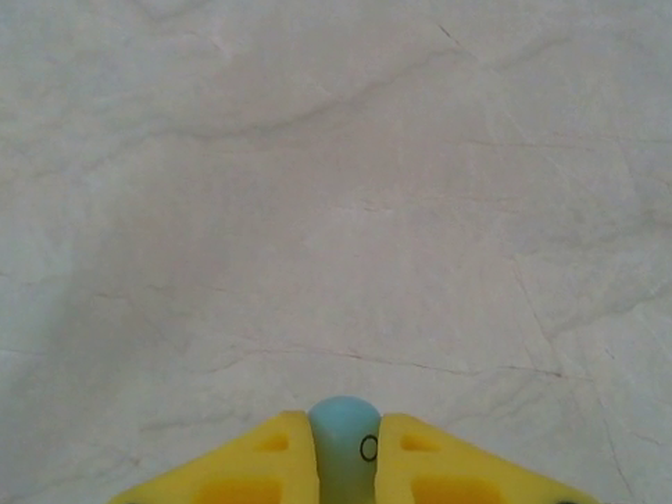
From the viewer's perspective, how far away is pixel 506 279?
263 millimetres

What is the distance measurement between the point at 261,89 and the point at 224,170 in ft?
0.20

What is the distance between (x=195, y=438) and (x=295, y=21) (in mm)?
272

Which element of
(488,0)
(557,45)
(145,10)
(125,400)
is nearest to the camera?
(557,45)

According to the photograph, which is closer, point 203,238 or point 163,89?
point 203,238

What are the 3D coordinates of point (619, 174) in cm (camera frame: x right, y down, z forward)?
(13.4, -3.7, 25.6)

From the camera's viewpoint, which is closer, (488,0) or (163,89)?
(488,0)

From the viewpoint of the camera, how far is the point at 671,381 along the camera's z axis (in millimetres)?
225

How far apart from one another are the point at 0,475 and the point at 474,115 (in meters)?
0.37

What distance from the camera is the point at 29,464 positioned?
348mm

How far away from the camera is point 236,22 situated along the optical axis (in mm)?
388

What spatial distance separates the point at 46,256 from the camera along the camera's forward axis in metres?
0.40

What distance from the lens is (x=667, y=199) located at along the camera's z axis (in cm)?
24.5

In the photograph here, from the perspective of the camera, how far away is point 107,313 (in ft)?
1.18

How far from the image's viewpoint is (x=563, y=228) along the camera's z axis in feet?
0.85

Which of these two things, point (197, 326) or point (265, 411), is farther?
point (197, 326)

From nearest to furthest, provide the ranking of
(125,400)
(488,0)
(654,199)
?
(654,199), (488,0), (125,400)

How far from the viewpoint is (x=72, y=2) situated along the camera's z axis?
18.85 inches

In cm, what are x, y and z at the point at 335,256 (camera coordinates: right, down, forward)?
(0.0, 0.2, 30.3)

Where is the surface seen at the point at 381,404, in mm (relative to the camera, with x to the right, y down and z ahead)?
(22, 75, 270)

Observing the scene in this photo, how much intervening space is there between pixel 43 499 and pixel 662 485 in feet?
1.10

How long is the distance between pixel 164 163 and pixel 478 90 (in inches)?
8.41

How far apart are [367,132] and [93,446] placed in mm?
251
